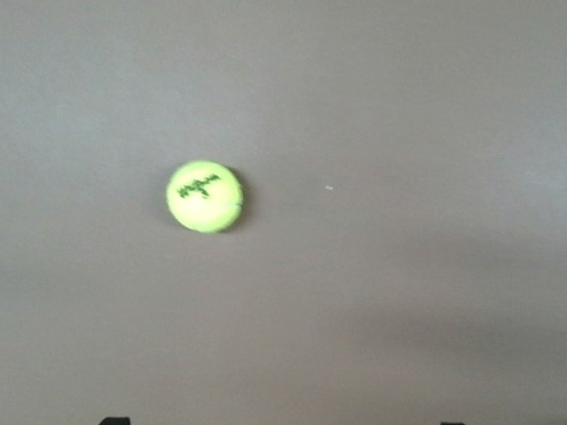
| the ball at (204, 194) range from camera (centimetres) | 48.1 |
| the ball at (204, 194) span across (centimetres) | 7.0 |
